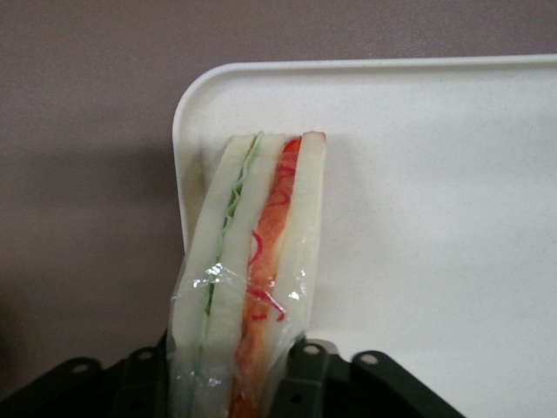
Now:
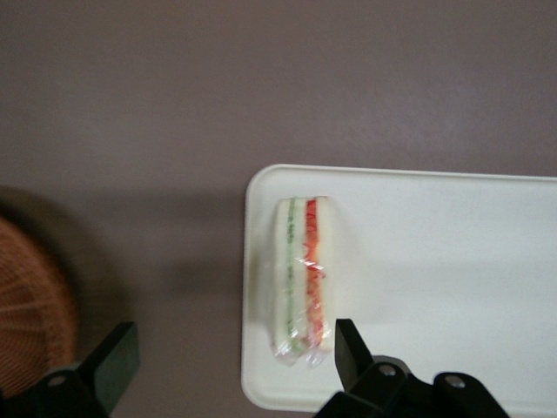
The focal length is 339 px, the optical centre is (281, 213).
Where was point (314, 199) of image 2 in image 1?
[299, 139]
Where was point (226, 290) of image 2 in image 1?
[162, 309]
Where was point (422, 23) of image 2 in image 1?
out of view
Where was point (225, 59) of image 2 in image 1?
out of view
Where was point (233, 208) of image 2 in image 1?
[154, 166]
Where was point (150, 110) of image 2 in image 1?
out of view
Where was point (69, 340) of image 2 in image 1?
out of view
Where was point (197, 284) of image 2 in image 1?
[111, 302]
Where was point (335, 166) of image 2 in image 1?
[340, 68]
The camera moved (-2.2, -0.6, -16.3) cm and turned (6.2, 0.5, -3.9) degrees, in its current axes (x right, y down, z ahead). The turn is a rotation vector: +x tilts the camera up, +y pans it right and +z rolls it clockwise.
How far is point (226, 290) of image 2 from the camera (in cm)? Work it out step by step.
In image 1: (162, 309)
Lens distortion: small
Corrected for the turn = (162, 309) rotated by (-6.2, -0.5, 3.9) degrees = (146, 341)
Shift in x = 146 - 226 = -80 px
Pixels from centre = 146 - 281 = -135 px
Depth = (focal length * move right - pixels from centre * move ahead) / shift = (339 * (-2.2) - (-135) * (-16.3)) / (-80) = (-745.8 - 2200.5) / (-80) = -2946.3 / (-80) = 36.8 cm
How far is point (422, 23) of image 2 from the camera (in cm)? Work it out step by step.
In image 1: out of view, so can't triangulate
Depth by eye ~ 32.1 cm
